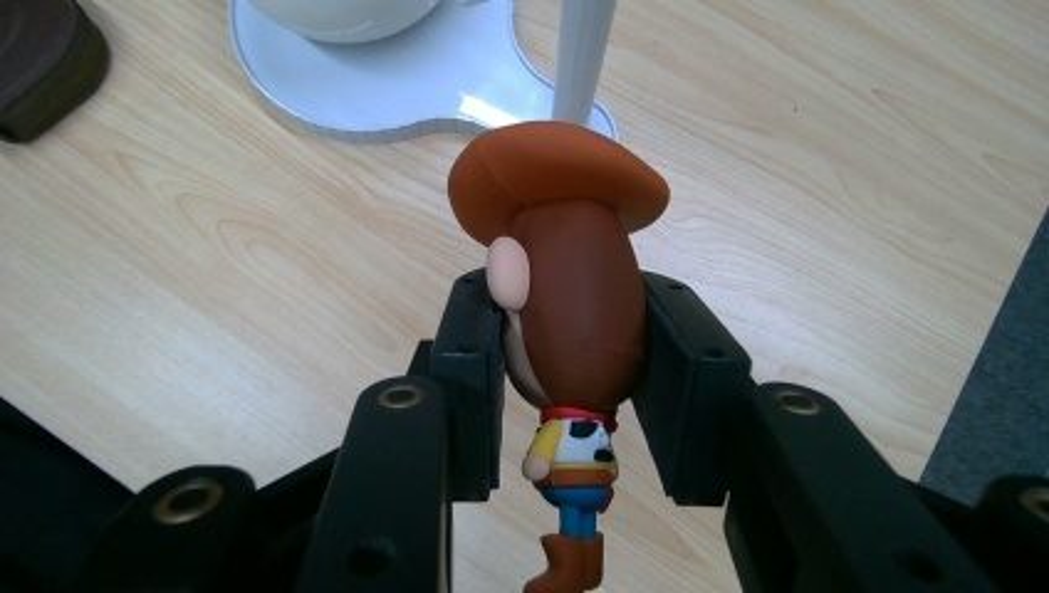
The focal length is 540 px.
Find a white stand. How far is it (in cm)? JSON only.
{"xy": [439, 80], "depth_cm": 30.7}
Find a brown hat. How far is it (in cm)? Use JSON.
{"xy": [533, 164], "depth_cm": 9.0}
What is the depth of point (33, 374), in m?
0.28
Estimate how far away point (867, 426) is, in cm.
28.9
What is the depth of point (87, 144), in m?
0.31
